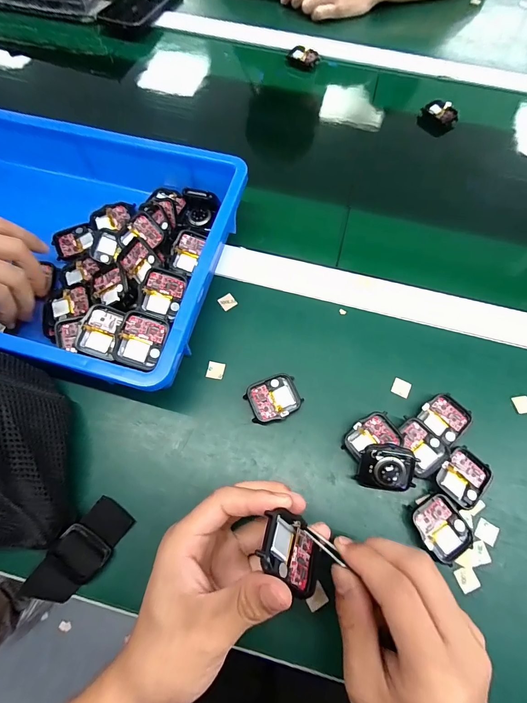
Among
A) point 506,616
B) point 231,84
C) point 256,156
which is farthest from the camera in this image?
point 256,156

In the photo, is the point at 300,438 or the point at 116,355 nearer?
the point at 116,355

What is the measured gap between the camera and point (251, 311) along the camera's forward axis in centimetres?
34.9

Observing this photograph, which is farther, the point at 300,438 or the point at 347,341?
the point at 347,341

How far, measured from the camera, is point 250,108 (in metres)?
0.873

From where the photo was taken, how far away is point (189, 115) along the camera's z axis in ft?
5.267

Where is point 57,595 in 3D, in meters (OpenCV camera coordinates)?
(-0.152, 0.180, 0.253)

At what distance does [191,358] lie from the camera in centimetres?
32.4

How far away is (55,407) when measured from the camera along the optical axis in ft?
0.933

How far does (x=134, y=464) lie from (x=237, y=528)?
0.106 metres

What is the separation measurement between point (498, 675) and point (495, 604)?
0.042 m

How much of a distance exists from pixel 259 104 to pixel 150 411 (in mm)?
902

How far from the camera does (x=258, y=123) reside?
91.6 centimetres

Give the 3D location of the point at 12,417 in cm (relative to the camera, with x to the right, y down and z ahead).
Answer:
(-18.2, 4.7, 24.8)

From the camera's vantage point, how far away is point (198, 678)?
0.590 feet

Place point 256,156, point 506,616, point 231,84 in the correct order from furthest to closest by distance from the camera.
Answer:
1. point 256,156
2. point 231,84
3. point 506,616

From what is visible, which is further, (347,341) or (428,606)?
(347,341)

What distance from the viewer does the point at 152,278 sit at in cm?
29.0

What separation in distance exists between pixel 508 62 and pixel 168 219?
64.6 centimetres

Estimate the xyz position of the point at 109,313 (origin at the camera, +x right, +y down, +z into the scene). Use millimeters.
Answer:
(-131, -32, 288)

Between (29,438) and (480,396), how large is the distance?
382 millimetres

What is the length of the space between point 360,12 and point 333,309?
59.0cm

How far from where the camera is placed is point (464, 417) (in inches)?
11.59
